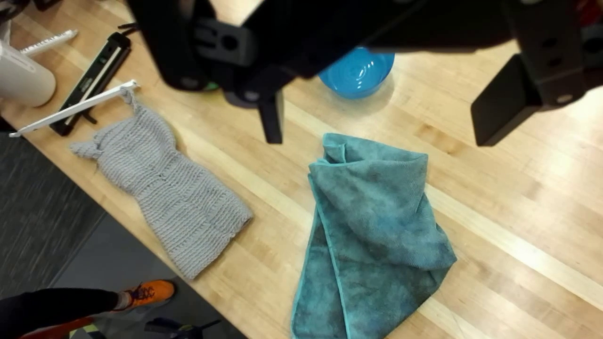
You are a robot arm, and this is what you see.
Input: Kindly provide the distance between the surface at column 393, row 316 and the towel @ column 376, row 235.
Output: Approximately 8.9 cm.
